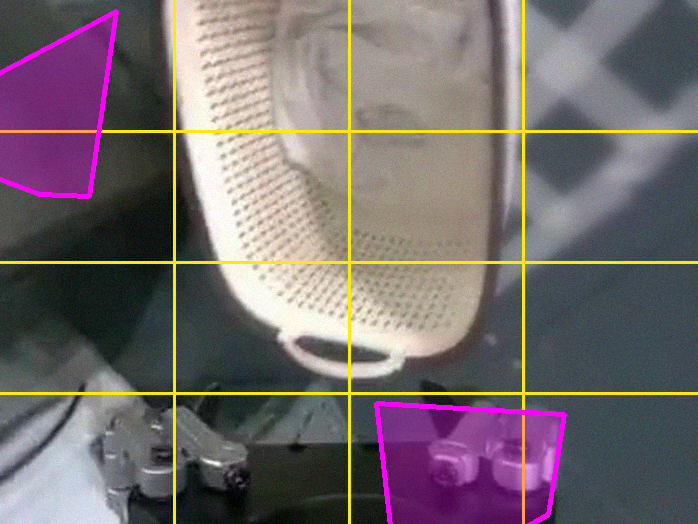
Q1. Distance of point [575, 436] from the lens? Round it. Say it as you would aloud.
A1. sixty-two centimetres

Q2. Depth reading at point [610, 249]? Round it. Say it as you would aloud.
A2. fifty-two centimetres

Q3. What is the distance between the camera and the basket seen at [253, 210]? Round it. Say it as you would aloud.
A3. fifty-two centimetres

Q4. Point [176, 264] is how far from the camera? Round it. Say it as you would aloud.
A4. seventy-three centimetres

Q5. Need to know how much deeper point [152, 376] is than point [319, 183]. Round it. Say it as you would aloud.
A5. thirty-two centimetres

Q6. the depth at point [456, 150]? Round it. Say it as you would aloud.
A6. fifty centimetres

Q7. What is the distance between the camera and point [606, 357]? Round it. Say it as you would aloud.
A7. fifty-six centimetres

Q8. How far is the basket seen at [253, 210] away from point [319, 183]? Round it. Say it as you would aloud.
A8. eight centimetres

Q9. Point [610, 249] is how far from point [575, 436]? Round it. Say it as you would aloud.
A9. twenty-three centimetres

